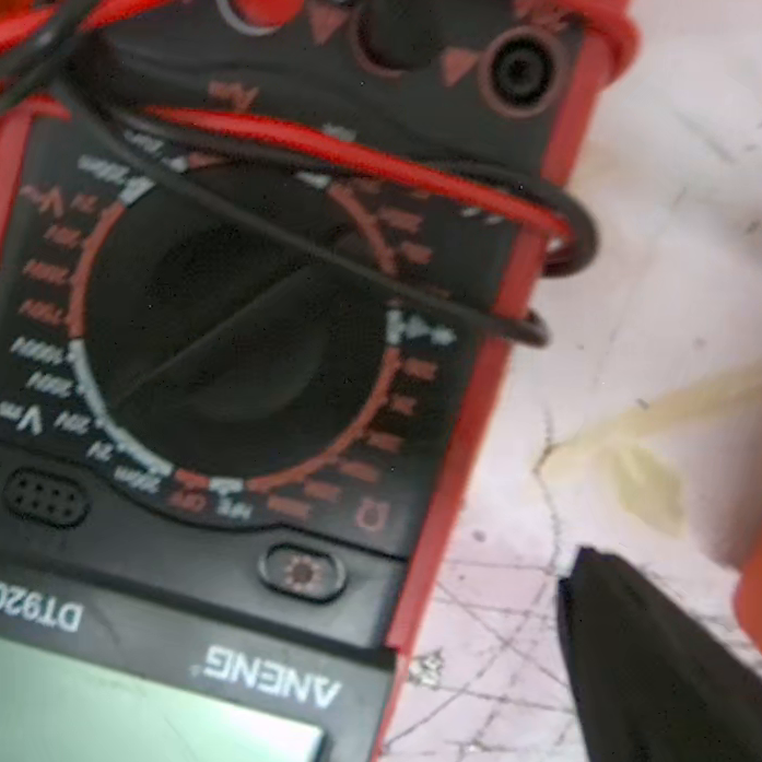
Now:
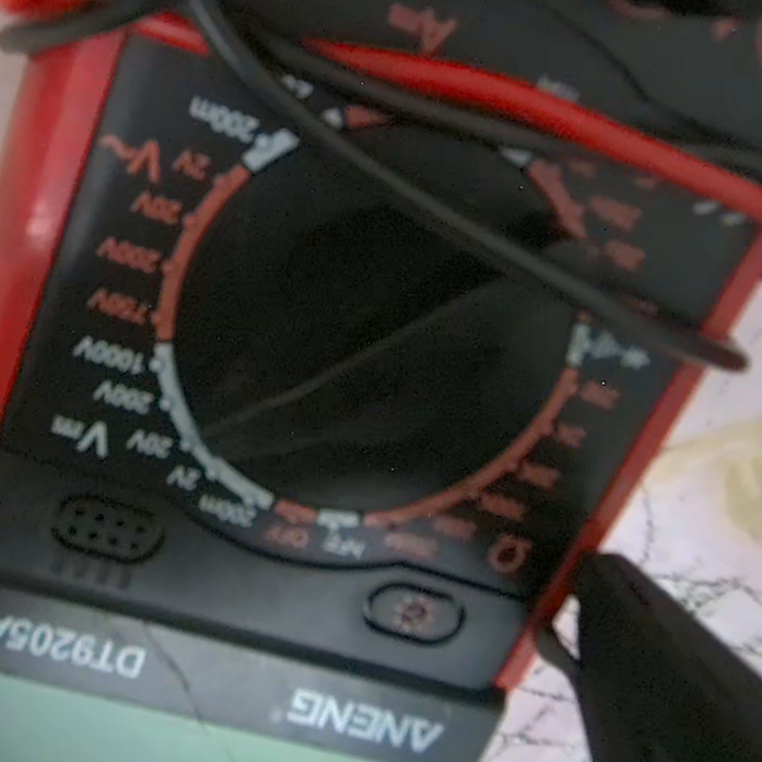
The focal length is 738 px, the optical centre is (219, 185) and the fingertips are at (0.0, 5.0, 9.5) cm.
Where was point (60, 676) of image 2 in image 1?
[14, 630]
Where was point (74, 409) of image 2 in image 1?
[14, 395]
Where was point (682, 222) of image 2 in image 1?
[457, 224]
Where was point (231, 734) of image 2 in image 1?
[159, 689]
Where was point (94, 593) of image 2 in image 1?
[39, 555]
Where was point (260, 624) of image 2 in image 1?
[174, 583]
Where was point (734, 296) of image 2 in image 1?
[517, 283]
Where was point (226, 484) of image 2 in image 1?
[134, 455]
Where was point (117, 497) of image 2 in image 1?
[51, 470]
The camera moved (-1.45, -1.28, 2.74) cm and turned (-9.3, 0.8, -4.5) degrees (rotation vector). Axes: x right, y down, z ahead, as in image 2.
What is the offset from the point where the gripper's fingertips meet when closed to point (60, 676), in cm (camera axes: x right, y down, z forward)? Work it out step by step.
Same point in image 1: (14, 630)
Lens distortion: small
Corrected for the turn = (14, 630) rotated by (9.3, -0.8, 4.5) degrees = (-8, 466)
Parallax in y = 466 - 676 = -210 px
Pixels from centre = 466 - 185 = 281 px
Depth = (focal length * move down - pixels from centre * move ahead) / parallax = (738 * (-1.28) - 281 * 2.74) / (-210) = (-944.64 - 769.94) / (-210) = -1714.58 / (-210) = 8.2 cm
Right of the camera ≈ -1.8 cm
Down from the camera ≈ 5.1 cm
From the fingertips = (right, down, depth) - fingertips = (-1.8, 5.1, 8.2) - (0.0, 5.0, 9.5) = (-1.8, 0.1, -1.3) cm
If I closed now, would that point be between the fingertips? yes
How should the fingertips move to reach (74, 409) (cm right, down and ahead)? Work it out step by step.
Same point in image 1: (14, 395)
Lens distortion: small
Corrected for the turn = (14, 395) rotated by (9.3, -0.8, 4.5) degrees = (-2, 254)
Parallax in y = 254 - 409 = -155 px
Pixels from centre = 254 - 185 = 69 px
Depth = (focal length * move down - pixels from centre * move ahead) / parallax = (738 * (-1.28) - 69 * 2.74) / (-155) = (-944.64 - 189.06) / (-155) = -1133.7 / (-155) = 7.3 cm
Right of the camera = (x - centre x) * depth / focal length = (74 - 219) * 7.3 / 738 = -1.4 cm
Down from the camera = (y - centre y) * depth / focal length = (409 - 185) * 7.3 / 738 = 2.2 cm
From the fingertips = (right, down, depth) - fingertips = (-1.4, 2.2, 7.3) - (0.0, 5.0, 9.5) = (-1.4, -2.8, -2.2) cm
If I closed now, would that point be between the fingertips? no
